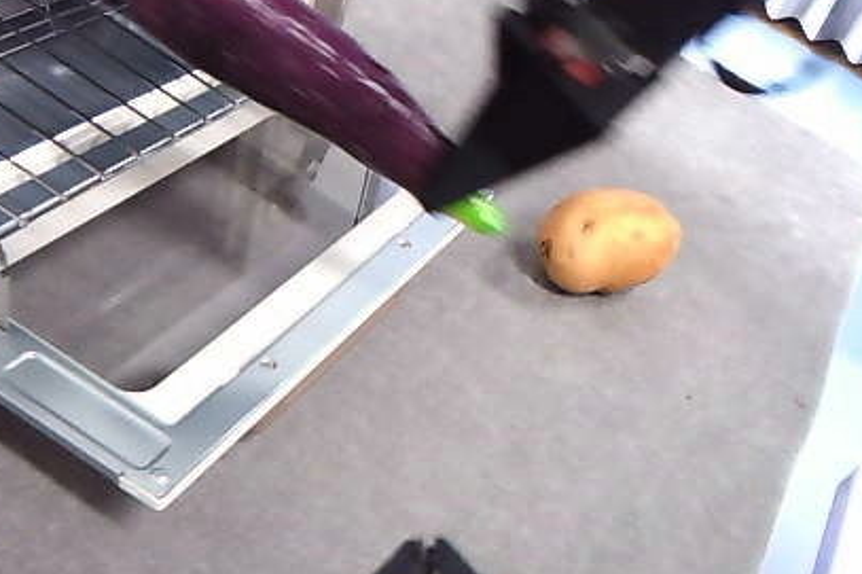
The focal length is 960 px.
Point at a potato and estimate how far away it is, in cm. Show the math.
Position in the image: (608, 242)
Opposite edges: (536, 240), (680, 240)
Size in the image = 680 - 536 = 144 px
True size ≈ 8.9 cm
Depth = focal length · true size / size in the image = 960 · 8.9 / 144 = 59.3 cm
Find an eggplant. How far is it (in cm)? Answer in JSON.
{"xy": [289, 56], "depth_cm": 34.4}
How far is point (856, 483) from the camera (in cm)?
55.8
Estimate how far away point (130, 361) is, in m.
0.449
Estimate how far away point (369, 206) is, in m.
0.585
